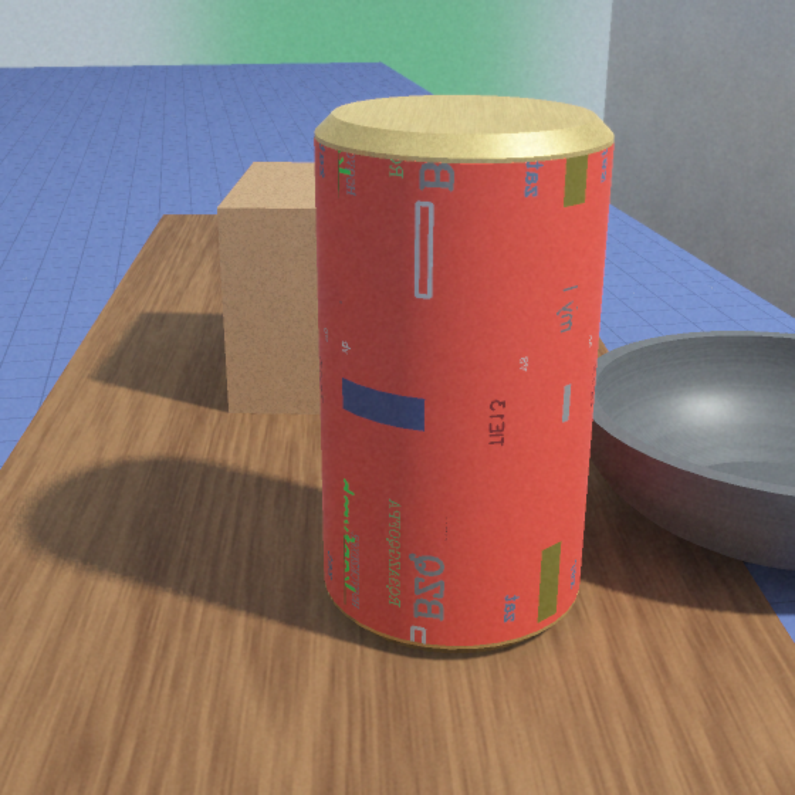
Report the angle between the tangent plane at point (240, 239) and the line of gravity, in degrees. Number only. 0
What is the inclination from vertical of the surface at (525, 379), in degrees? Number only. 0
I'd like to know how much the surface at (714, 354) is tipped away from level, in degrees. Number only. 84
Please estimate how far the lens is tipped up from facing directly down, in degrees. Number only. 67
